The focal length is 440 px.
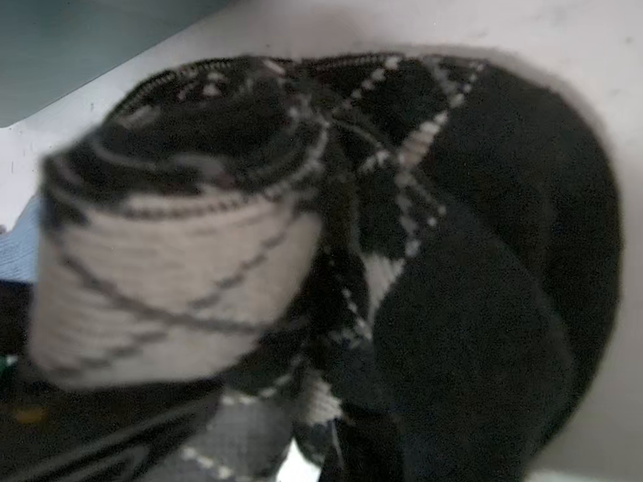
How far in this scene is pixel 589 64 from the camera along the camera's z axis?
63 mm

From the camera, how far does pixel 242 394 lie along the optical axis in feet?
0.23

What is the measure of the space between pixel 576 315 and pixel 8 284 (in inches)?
3.35

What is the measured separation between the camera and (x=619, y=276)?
6.3 centimetres

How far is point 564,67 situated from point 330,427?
0.244 feet

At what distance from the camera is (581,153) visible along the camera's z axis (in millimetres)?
61

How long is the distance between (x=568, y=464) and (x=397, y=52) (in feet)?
0.24

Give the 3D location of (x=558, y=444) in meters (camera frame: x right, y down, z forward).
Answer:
(0.040, 0.032, 0.074)

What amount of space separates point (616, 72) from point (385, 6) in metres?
0.04

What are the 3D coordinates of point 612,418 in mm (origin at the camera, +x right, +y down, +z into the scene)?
(45, 26, 67)

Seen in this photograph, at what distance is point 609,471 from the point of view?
68 mm

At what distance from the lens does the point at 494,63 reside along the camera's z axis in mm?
70

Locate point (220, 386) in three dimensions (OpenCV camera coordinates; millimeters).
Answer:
(-15, 20, 67)

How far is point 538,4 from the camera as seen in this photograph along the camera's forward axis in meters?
0.07

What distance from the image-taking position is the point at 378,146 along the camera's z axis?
2.70 inches

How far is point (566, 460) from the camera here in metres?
0.07
